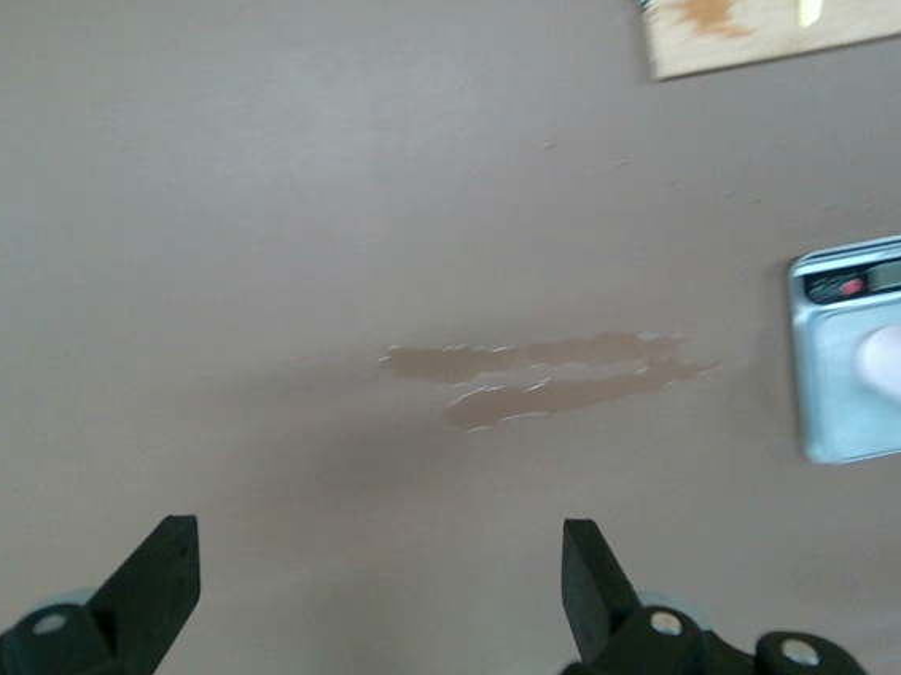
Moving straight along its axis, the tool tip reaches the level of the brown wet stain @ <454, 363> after 41 cm.
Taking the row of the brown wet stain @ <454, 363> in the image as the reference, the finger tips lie below it.
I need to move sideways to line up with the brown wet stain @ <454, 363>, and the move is 4 cm right.
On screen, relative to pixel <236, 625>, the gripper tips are higher.
